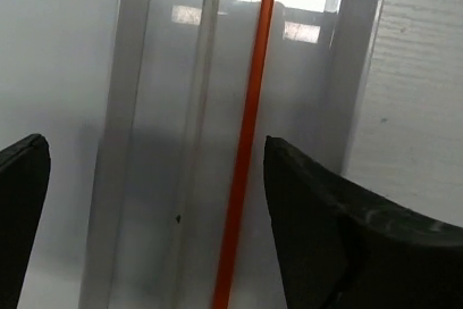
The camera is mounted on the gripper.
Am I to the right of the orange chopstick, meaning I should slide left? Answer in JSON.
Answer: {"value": false}
